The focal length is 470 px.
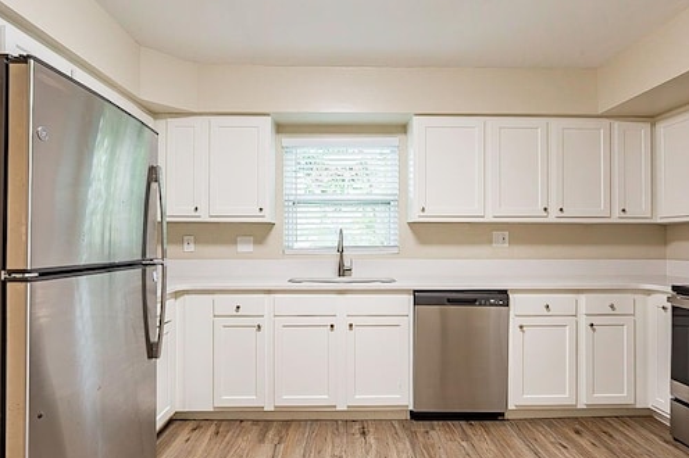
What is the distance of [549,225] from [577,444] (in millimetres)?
1625

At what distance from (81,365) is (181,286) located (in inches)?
58.5

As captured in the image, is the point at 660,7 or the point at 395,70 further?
the point at 395,70

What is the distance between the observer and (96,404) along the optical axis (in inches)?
64.3

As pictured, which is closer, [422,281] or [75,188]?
[75,188]

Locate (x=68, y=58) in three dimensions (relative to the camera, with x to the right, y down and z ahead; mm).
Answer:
(-1378, -851, 2358)

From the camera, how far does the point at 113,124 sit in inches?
67.9

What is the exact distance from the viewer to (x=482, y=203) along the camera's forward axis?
11.1ft

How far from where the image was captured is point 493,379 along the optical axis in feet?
9.98

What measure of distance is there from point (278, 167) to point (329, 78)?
822mm

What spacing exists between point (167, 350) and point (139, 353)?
96 centimetres

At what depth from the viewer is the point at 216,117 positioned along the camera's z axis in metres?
3.38

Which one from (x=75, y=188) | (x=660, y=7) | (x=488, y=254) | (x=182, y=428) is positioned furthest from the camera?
(x=488, y=254)

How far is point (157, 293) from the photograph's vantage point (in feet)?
7.61

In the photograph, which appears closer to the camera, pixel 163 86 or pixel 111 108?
pixel 111 108

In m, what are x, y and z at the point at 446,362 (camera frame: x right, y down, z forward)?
(0.67, 0.88, 3.04)

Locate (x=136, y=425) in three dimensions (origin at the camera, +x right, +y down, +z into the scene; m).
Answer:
(-0.87, 0.82, 1.97)

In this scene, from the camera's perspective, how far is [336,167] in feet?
12.3

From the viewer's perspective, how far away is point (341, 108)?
3.33 meters

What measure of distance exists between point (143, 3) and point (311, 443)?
262cm

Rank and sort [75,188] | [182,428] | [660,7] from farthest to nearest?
[182,428] → [660,7] → [75,188]

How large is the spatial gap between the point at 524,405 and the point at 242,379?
1.87 m

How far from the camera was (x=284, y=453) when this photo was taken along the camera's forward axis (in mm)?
2624
